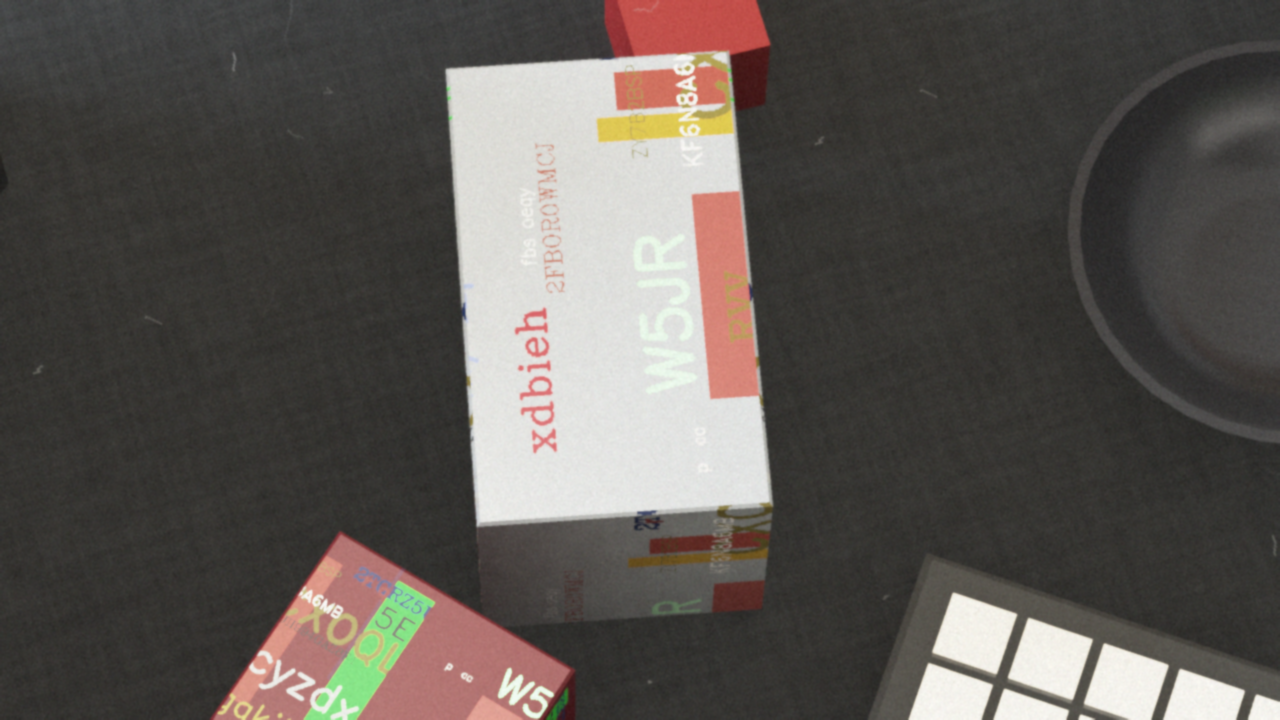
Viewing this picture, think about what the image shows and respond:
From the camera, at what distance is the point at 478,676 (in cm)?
98.0

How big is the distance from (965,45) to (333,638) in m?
0.265

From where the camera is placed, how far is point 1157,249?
1119 millimetres

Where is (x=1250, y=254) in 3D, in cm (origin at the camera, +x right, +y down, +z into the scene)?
(15.4, -2.7, 112.0)

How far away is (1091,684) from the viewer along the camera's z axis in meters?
1.061

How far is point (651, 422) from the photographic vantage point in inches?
40.47

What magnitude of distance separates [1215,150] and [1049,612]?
0.135m

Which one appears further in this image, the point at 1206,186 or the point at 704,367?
the point at 1206,186

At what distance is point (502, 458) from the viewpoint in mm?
1024

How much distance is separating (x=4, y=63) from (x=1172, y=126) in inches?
11.74

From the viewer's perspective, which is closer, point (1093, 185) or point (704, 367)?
point (704, 367)

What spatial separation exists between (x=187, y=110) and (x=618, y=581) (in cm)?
17.8

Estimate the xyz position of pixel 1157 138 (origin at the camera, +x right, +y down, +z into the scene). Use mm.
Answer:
(130, -56, 1119)

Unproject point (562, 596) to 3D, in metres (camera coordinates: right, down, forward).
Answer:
(-0.019, 0.057, 1.066)

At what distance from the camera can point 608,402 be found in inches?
40.54

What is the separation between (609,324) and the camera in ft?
3.404

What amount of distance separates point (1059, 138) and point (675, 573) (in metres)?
0.166

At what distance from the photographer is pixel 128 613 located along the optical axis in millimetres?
1083

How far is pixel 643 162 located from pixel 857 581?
11.9 centimetres

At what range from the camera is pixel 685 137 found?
1057 millimetres
